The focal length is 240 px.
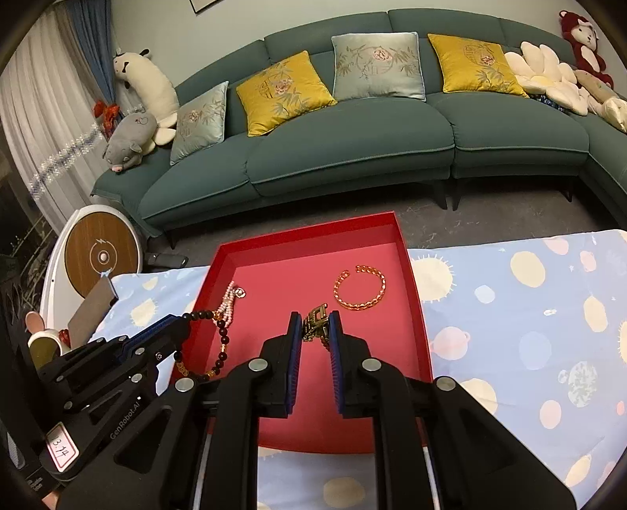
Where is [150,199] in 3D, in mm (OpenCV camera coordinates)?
(-800, -273, 980)

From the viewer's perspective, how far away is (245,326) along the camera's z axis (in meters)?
0.279

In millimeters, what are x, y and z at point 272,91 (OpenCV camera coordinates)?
(-188, -752, 926)

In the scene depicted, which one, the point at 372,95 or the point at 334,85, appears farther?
the point at 334,85

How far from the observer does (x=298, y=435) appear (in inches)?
6.89

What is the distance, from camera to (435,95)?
0.780 meters

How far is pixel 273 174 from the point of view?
0.780 m

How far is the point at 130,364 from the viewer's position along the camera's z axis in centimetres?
9.6

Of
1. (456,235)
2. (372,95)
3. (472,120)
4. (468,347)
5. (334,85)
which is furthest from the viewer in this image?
(334,85)

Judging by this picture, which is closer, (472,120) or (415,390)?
(415,390)

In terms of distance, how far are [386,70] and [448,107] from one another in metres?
0.331

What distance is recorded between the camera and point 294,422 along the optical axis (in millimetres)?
185

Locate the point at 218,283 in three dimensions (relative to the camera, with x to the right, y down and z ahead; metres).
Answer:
(-0.128, 0.039, 0.309)

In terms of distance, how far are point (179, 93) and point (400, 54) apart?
140.9 centimetres

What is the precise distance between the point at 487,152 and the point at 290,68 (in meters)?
0.935

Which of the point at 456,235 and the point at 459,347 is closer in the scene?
the point at 459,347

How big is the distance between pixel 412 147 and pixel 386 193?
39.8cm

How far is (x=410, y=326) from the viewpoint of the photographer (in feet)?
0.718

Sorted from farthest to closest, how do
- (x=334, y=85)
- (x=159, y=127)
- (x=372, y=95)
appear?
1. (x=159, y=127)
2. (x=334, y=85)
3. (x=372, y=95)

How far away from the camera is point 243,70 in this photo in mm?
1063

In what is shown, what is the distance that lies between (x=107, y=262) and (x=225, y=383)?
4.130ft

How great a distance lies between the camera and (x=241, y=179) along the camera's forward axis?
823 millimetres

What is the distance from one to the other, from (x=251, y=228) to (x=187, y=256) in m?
0.401
